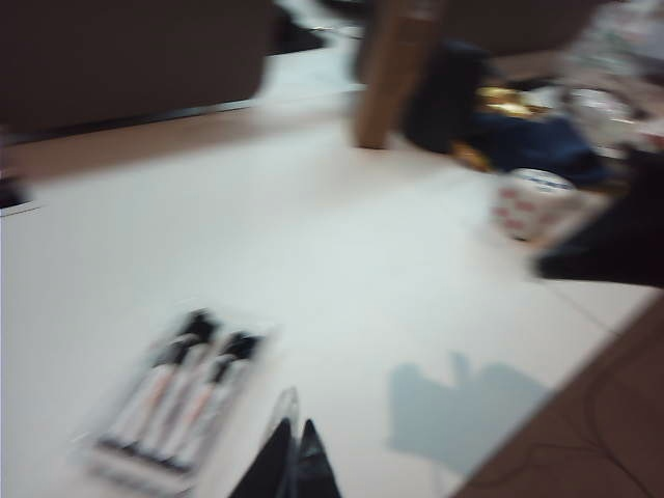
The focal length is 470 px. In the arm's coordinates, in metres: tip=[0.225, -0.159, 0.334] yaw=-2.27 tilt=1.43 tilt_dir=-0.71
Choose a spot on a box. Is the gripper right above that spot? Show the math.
Box: pixel (110, 458)
Spot straight below the gripper: below the picture
Offset right in the picture ~ -0.140 m
Offset up in the picture ~ 0.143 m
Picture right, in the arm's axes = (cos(yaw), sin(yaw)) = (cos(-2.27), sin(-2.27)) = (-0.644, -0.765)
Picture up, in the arm's axes = (-sin(yaw), cos(yaw)) = (0.765, -0.644)
Move = offset right * picture right + offset up * picture up = -0.140 * (-0.644, -0.765) + 0.143 * (0.765, -0.644) = (0.200, 0.015) m
Target = tip + move = (0.225, -0.159) + (0.200, 0.015) = (0.425, -0.144) m
Length of the move = sqrt(0.200**2 + 0.015**2) = 0.201 m
Lined up (within 0.02 m)? 0.201 >= 0.02, so no
